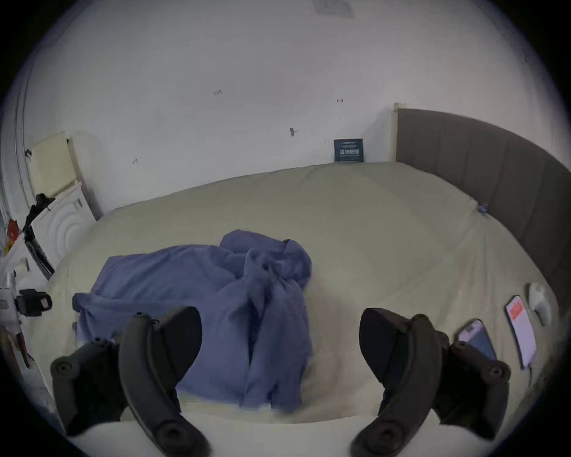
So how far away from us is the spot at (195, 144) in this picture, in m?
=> 0.782m.
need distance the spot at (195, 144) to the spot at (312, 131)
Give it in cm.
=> 62.8cm.
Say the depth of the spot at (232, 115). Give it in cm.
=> 72.5cm.
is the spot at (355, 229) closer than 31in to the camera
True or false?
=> True.
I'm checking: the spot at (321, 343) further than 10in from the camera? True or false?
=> False.
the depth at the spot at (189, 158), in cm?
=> 81.8cm.
